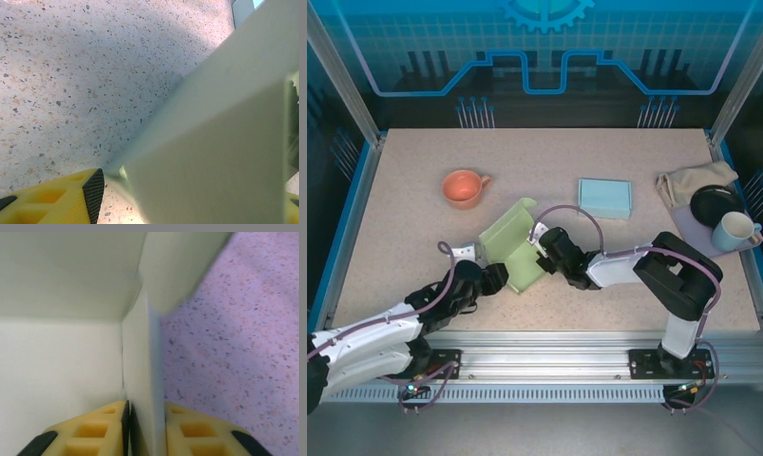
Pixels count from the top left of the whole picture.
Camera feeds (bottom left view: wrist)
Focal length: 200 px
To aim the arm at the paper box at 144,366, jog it zero centimetres to the right and three centimetres up.
